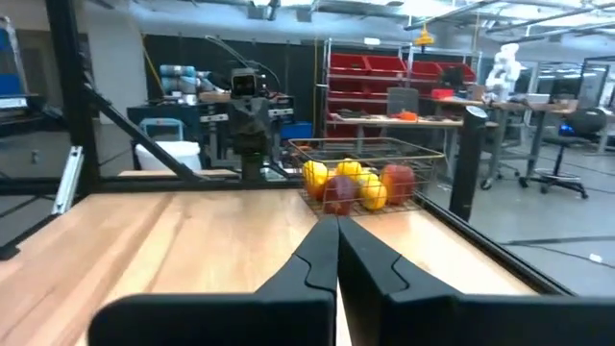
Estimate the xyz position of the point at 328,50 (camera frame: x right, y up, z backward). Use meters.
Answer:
(0.271, 1.784, -4.470)

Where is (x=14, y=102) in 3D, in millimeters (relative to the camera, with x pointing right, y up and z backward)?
(-701, 171, -733)

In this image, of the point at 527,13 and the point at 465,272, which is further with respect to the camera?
the point at 527,13

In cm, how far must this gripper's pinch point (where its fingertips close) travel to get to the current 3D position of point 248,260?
37.5

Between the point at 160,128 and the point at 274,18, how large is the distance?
2990 mm

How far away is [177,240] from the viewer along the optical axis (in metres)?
0.503

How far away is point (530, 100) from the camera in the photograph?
3462 millimetres

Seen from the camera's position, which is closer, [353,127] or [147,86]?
[353,127]

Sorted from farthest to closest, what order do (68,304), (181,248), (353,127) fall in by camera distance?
(353,127)
(181,248)
(68,304)

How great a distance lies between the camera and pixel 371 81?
444.3 cm

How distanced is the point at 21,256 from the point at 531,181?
475.1 cm

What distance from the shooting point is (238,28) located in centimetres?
465.5

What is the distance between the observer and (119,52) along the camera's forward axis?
4529 millimetres

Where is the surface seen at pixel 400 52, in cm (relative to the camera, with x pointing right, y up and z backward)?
(136.1, 182.5, -463.7)

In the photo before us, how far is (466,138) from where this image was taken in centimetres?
197.4

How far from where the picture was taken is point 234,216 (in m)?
0.604

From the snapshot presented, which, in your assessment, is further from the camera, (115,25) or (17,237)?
(115,25)

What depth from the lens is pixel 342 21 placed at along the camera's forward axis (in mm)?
4826

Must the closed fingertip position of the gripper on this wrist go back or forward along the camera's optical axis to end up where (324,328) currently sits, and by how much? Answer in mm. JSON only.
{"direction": "back", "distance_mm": 74}

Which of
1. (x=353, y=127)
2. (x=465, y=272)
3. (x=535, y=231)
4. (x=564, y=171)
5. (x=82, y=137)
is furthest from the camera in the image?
(x=564, y=171)

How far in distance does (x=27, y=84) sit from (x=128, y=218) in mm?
5269

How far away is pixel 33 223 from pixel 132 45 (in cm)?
489.9

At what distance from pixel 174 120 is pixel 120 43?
296.8 cm

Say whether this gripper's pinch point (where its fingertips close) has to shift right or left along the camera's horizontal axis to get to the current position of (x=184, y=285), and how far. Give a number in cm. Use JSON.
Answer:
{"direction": "left", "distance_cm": 16.9}

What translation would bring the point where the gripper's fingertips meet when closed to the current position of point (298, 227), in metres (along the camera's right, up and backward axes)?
(-0.031, -0.079, -0.462)

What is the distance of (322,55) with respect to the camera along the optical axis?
471.9 centimetres

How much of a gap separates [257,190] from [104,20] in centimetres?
520.1
